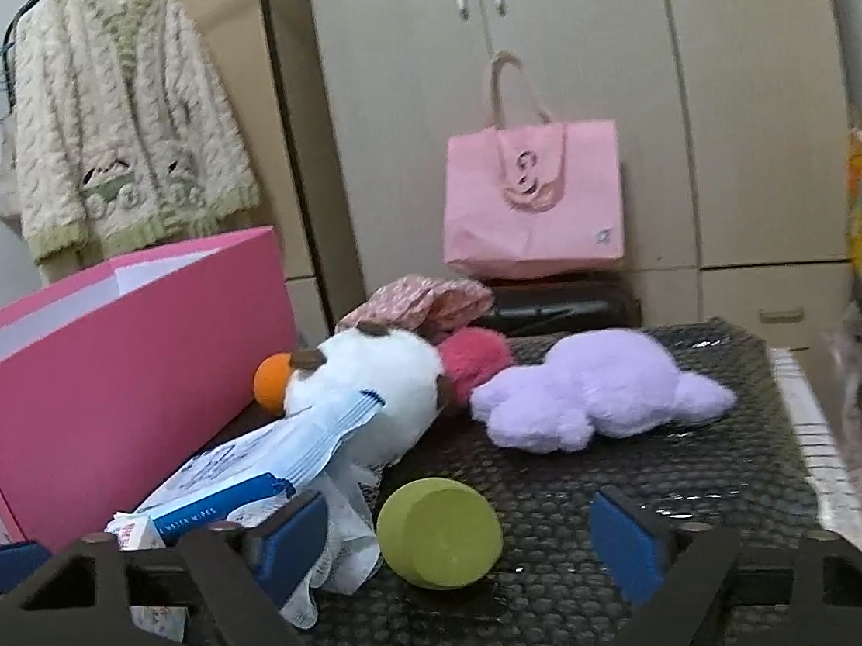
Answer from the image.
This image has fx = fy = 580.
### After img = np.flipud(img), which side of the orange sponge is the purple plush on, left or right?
Right.

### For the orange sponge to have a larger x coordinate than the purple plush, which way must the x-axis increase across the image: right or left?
Left.

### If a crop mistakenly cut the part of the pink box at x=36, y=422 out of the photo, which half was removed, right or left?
Left.

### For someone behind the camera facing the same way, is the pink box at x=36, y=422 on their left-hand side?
Yes.

